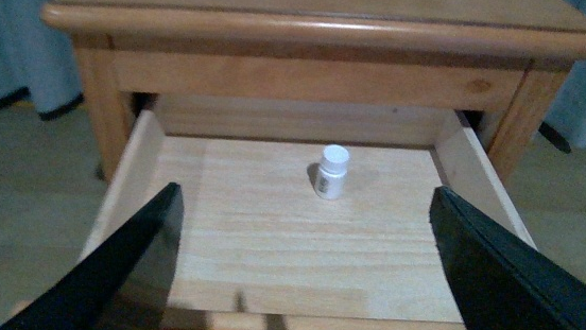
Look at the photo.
How far is the drawer located at x=142, y=171 in front of your fingers, counting only the direction they point, in inches? Leave out the unit.
Answer: 10.0
Along the direction of approach, how far does the bottle located at x=331, y=171 lie ahead of the tips, in inches? Leave out the unit.
Answer: 9.8
What lateral correction lines the TCP up with the drawer located at x=142, y=171, in inches?
Answer: 5.2 left
Can you confirm the bottle located at x=331, y=171 lies to the right of the end effector? Answer yes or no.
Answer: Yes.
